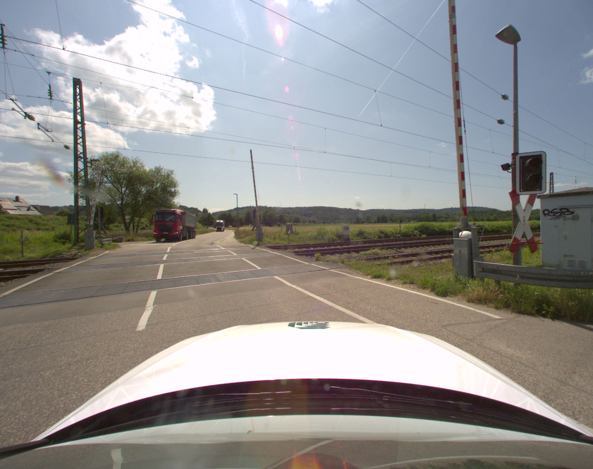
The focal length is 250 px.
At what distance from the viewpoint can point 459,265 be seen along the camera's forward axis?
5.76 metres

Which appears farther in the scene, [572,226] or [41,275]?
[41,275]

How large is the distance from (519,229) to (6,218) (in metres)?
59.0

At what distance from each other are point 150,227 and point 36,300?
72.2 m

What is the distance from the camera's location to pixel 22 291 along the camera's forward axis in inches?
280

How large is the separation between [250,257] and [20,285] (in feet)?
24.8

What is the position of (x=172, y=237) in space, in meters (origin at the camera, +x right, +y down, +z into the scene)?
(-13.45, 0.28, 27.90)

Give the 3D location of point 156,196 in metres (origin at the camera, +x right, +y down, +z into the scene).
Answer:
(-20.62, -5.54, 37.72)

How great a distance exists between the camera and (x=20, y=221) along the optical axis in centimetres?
4075

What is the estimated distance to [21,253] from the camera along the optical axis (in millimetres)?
14924

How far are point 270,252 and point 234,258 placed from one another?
8.96ft

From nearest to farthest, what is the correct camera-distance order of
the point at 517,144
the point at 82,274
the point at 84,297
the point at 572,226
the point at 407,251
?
the point at 517,144 → the point at 84,297 → the point at 572,226 → the point at 82,274 → the point at 407,251

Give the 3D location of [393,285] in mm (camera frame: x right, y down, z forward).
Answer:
(2478, 1293, 6354)

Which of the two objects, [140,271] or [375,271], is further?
[140,271]

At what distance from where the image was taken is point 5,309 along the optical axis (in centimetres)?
549

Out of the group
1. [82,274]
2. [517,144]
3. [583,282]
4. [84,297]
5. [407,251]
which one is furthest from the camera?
[407,251]

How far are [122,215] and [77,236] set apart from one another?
26.5m

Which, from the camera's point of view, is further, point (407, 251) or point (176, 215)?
point (176, 215)

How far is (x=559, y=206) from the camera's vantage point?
300 inches

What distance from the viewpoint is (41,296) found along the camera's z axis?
21.1ft

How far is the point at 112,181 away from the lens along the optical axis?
118 ft

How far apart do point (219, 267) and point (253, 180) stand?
12198mm

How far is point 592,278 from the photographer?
3.93 metres
